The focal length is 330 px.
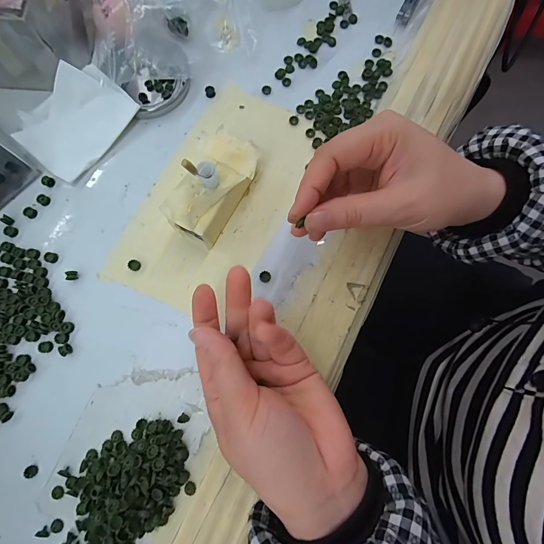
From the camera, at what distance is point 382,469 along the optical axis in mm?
188

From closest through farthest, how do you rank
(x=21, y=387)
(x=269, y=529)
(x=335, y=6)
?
(x=269, y=529) < (x=21, y=387) < (x=335, y=6)

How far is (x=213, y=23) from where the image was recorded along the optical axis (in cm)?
30.7

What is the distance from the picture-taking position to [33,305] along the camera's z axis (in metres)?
0.250

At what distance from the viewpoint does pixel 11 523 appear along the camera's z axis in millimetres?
225

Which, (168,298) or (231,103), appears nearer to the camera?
(168,298)

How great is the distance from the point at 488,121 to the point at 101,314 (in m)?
1.687

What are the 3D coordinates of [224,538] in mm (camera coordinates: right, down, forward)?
(-31, 174, 213)

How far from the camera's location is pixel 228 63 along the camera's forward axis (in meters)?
0.293

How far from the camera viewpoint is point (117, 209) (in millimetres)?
272

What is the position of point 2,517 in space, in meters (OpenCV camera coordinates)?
(-0.187, 0.171, 0.227)

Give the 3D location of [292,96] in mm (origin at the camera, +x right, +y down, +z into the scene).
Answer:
(18, -155, 287)

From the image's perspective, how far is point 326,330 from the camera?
0.803 ft

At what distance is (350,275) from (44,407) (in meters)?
0.247

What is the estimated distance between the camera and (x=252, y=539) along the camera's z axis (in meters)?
0.173

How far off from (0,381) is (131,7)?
30.5 cm

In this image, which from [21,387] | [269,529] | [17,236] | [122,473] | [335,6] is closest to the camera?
[269,529]

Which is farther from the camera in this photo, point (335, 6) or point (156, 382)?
point (335, 6)

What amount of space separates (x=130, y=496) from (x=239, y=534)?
0.075 meters

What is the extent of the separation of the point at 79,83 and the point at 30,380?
0.239 m

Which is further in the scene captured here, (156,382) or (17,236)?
(17,236)

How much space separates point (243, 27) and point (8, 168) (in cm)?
23.9

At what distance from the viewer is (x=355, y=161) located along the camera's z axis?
0.626 ft
